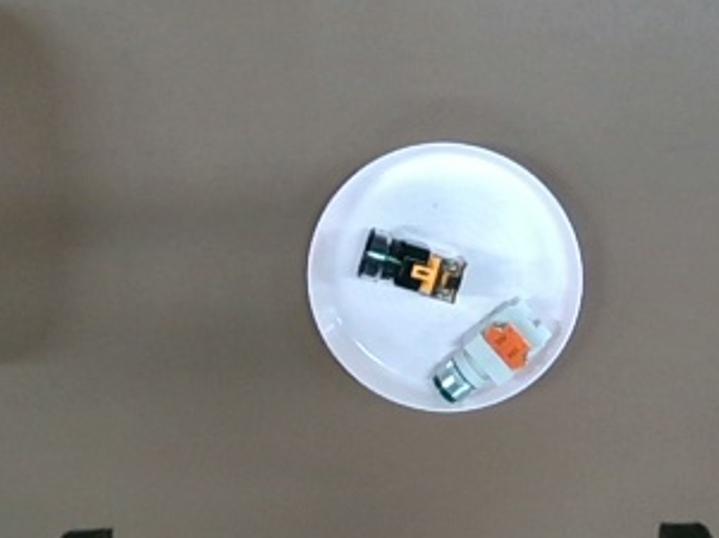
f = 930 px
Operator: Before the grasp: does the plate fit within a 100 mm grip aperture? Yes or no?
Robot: No.
